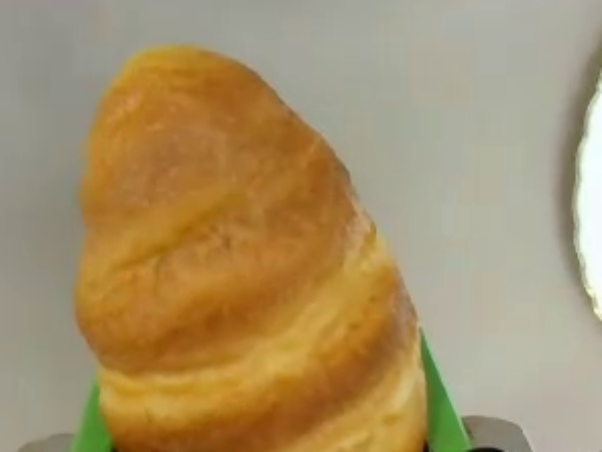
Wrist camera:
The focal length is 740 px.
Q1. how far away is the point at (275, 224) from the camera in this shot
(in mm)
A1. 98 millimeters.

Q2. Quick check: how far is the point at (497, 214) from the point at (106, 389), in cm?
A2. 25.3 centimeters.

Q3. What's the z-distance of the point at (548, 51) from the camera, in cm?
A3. 30.7 centimeters.

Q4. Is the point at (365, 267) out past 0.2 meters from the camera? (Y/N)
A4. N.

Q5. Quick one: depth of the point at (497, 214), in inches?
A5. 12.9 inches.

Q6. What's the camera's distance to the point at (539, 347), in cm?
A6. 35.2 centimeters.

